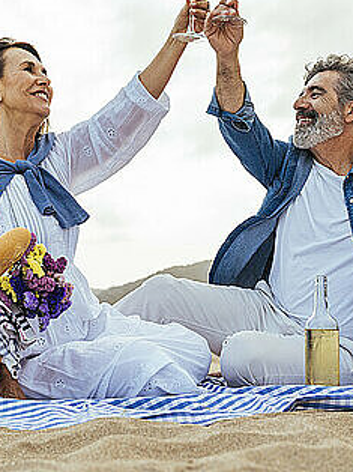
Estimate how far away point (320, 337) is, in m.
2.865
